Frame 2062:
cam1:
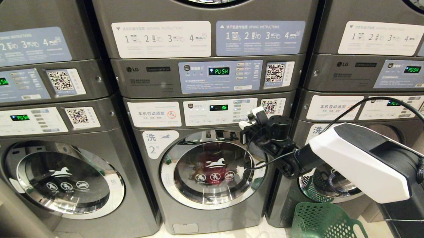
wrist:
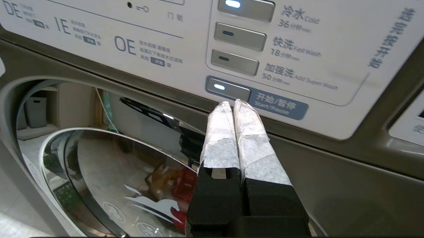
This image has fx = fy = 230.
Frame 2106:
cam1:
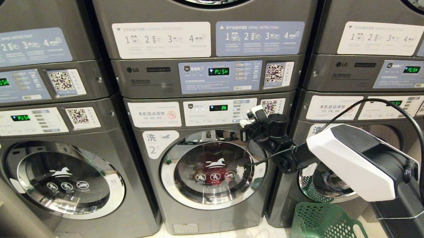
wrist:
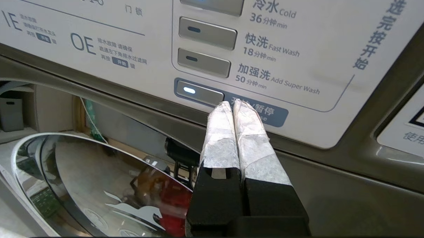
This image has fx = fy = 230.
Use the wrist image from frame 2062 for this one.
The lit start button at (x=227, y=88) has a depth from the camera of 153 millimeters.
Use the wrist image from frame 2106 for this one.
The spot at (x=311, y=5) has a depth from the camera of 91 millimeters.
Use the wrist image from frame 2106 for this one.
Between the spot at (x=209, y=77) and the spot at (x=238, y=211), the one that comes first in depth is the spot at (x=238, y=211).
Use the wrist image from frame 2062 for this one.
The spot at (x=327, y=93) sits 131 millimeters from the camera.
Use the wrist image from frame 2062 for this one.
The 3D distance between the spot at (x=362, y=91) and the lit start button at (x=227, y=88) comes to 78 millimeters.
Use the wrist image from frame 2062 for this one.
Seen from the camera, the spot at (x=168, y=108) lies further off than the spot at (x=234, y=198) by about 112 millimeters.
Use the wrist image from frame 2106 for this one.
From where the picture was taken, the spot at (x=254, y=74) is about 119 millimeters away.
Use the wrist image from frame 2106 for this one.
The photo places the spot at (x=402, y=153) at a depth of 122 millimeters.
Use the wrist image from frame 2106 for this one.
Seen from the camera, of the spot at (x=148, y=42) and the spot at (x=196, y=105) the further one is the spot at (x=196, y=105).
